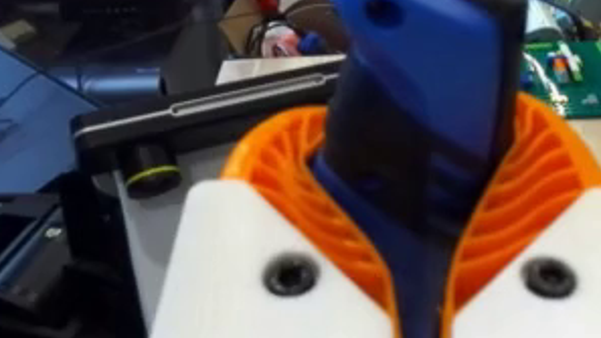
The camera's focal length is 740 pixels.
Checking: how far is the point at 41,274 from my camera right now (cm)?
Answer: roughly 35.9 centimeters
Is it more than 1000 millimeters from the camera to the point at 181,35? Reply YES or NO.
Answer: YES
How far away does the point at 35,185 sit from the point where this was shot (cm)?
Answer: roughly 72.6 centimeters
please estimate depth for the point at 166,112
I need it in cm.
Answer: roughly 27.3 centimeters
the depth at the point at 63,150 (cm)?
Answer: roughly 76.0 centimeters
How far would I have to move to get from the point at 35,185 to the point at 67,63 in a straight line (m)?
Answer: roughly 0.943 meters
